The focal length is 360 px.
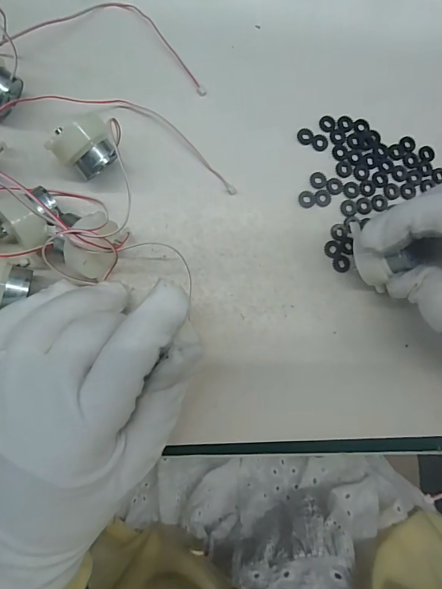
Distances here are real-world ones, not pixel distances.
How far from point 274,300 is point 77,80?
17.8cm

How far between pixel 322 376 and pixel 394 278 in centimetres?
7.0

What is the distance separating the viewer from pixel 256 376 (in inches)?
8.64

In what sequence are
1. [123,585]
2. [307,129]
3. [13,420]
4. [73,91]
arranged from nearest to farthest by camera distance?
[13,420] → [73,91] → [307,129] → [123,585]

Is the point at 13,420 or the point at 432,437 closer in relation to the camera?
the point at 13,420

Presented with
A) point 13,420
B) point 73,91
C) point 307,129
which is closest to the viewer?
point 13,420

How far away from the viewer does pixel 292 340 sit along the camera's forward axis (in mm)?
222

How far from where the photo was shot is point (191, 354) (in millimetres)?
159

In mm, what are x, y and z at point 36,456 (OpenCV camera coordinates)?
(-72, 63, 145)

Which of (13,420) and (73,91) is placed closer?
(13,420)

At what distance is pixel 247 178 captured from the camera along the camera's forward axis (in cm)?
22.1

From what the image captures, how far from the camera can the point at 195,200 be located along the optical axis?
0.708 ft

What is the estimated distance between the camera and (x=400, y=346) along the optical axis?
236 mm

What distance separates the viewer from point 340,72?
0.236 m

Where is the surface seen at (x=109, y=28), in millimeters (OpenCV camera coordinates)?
(-69, -166, 207)

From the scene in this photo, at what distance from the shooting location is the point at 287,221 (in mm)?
226

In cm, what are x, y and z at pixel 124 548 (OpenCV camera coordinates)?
(-8.8, 22.8, 34.9)

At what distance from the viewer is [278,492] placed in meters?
0.374

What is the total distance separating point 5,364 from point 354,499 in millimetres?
311

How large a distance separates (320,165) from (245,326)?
113 mm

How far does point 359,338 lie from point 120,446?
15.0 centimetres

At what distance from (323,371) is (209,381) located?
6.8 cm

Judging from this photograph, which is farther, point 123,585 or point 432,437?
point 123,585
